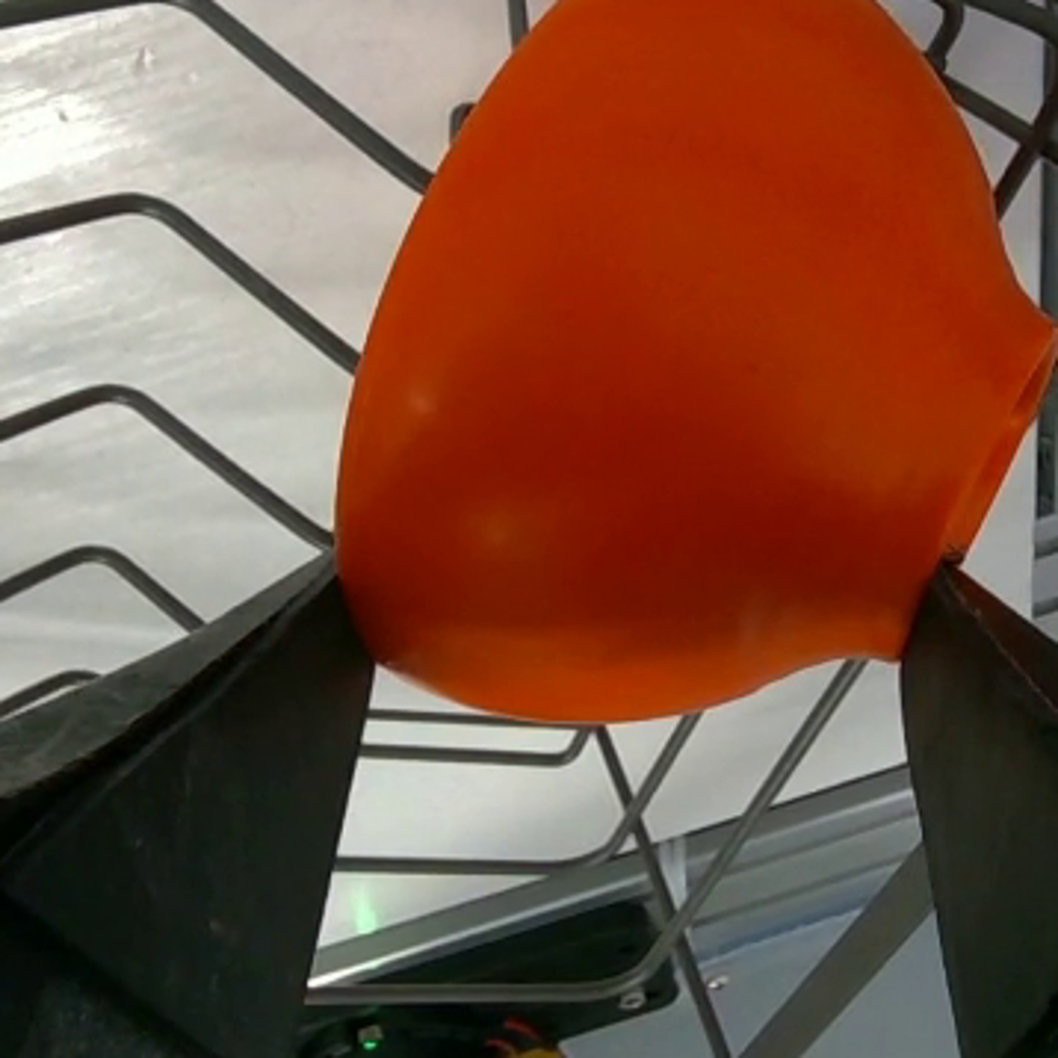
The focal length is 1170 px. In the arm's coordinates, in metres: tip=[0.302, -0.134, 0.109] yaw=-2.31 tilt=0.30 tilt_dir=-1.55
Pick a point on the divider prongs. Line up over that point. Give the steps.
Divider prongs: at (22, 421)
Where the gripper would land: (631, 575)
Error right in the picture: about -0.104 m
Error up in the picture: about -0.028 m, ignoring height (the point only appears above the landing spot because of the viewpoint)
Picture right, in the arm's axes = (cos(yaw), sin(yaw)) = (cos(-2.31), sin(-2.31)) = (-0.674, -0.739)
Picture up, in the arm's axes = (-sin(yaw), cos(yaw)) = (0.739, -0.674)
Move = error right * picture right + error up * picture up = -0.104 * (-0.674, -0.739) + (-0.028) * (0.739, -0.674) = (0.049, 0.096) m
Target = tip + move = (0.302, -0.134) + (0.049, 0.096) = (0.351, -0.038) m
Distance to move = sqrt(0.049^2 + 0.096^2) = 0.108 m
Lined up to begin with (within 0.02 m)? 0.108 >= 0.02, so no
